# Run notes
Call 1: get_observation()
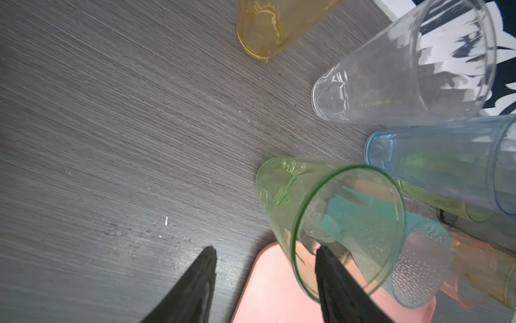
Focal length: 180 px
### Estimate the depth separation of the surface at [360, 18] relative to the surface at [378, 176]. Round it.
0.15 meters

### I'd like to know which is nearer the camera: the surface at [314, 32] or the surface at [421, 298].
the surface at [421, 298]

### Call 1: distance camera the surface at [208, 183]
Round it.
0.22 meters

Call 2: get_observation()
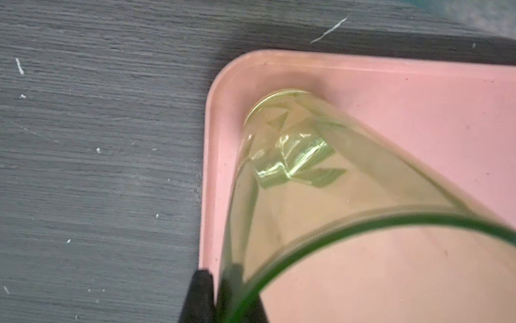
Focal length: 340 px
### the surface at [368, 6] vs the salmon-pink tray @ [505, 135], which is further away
the salmon-pink tray @ [505, 135]

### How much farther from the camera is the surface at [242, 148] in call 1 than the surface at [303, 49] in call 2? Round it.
0.03 meters

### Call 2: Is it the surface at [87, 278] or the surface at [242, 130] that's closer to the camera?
the surface at [242, 130]

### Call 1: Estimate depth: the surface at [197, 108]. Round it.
0.21 meters

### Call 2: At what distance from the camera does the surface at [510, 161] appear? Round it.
0.23 meters

